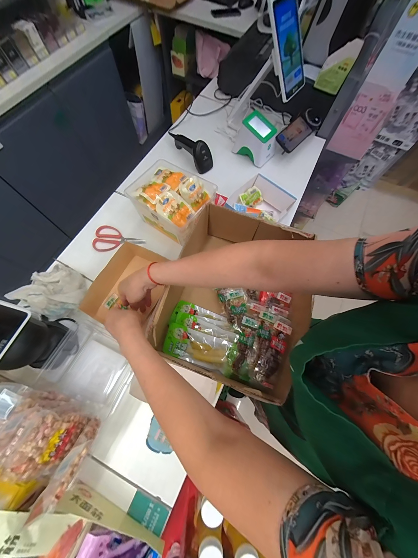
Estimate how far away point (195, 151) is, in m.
0.681
